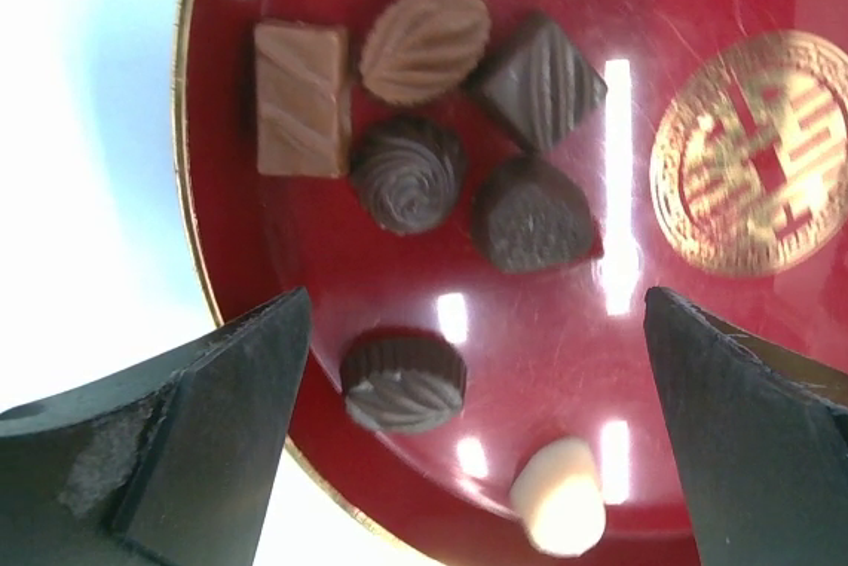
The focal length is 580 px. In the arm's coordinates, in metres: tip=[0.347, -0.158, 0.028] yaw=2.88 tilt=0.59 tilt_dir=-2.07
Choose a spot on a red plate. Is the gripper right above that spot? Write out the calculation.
Red plate: pixel (770, 186)
Going straight down, the gripper lands at: (467, 285)
Error right in the image ~ 0.088 m
Error up in the image ~ 0.024 m
Image right, in the arm's axes = (cos(yaw), sin(yaw)) = (cos(2.88), sin(2.88)) = (-0.966, 0.259)
Image up, in the arm's axes = (-sin(yaw), cos(yaw)) = (-0.259, -0.966)
Move = error right * image right + error up * image up = 0.088 * (-0.966, 0.259) + 0.024 * (-0.259, -0.966) = (-0.091, 0.000) m
Target = tip + move = (0.347, -0.158) + (-0.091, 0.000) = (0.256, -0.158) m
Length of the move = sqrt((-0.091)**2 + 0.000**2) = 0.091 m
Lined up (within 0.02 m)? 0.091 >= 0.02, so no
